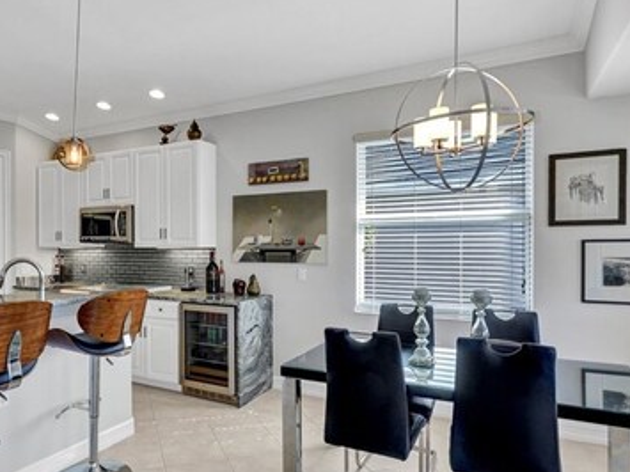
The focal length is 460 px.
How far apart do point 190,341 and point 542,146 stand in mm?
3159

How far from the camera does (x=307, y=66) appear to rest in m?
3.87

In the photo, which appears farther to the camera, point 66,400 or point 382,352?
point 66,400

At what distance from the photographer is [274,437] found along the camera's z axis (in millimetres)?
3247

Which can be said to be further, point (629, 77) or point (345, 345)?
point (629, 77)

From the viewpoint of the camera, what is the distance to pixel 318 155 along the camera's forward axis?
4268 mm

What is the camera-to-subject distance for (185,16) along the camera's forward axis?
3.04m

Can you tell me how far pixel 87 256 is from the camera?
5212 millimetres

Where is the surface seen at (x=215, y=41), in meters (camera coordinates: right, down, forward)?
(-0.76, -1.42, 3.39)

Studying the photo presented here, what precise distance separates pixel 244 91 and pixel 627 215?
121 inches

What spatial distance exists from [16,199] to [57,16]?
262cm

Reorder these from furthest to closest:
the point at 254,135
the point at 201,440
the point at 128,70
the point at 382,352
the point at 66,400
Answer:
the point at 254,135
the point at 128,70
the point at 201,440
the point at 66,400
the point at 382,352

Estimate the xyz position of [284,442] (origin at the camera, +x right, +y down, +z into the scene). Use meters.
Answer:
(-0.18, 1.11, 2.44)

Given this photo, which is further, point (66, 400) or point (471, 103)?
point (471, 103)

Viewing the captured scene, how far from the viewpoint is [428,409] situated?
261 cm

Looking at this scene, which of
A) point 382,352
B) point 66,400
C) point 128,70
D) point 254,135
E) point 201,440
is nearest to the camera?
point 382,352

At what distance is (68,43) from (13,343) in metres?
2.59

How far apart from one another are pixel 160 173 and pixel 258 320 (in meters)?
1.78

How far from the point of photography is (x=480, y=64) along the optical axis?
379 centimetres

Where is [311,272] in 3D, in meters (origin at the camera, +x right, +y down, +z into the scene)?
(-0.07, 0.34, 4.24)

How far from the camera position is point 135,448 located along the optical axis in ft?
9.47

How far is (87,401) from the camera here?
8.34 ft

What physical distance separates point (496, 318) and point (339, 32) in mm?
2145
